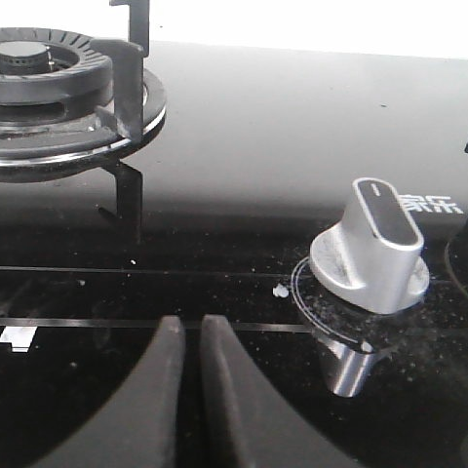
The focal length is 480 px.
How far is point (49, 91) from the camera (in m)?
0.280
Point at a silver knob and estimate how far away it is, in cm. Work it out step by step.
Pixel: (366, 258)
Edge pixels: (346, 300), (406, 212)
Apparent span = √((406 - 346)² + (300 - 212)²) = 107 px
Physical span ≈ 3.7 cm
Distance = focal length · physical span / apparent span = 480 · 3.7 / 107 = 16.6 cm
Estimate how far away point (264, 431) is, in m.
0.060
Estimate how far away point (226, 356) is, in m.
0.083
